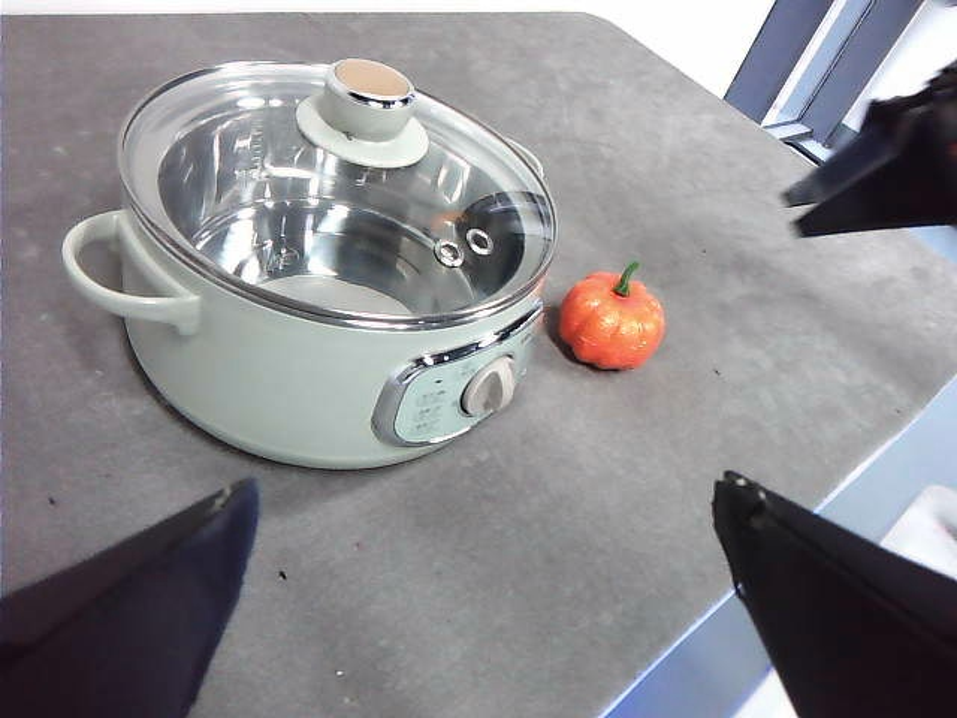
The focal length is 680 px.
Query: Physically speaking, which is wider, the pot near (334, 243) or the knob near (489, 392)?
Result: The pot
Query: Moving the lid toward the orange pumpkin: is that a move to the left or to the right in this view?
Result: Right
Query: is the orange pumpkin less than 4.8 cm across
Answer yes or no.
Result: No
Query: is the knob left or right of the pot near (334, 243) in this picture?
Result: Right
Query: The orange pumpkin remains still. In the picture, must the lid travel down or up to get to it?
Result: Down
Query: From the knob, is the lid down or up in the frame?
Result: Up
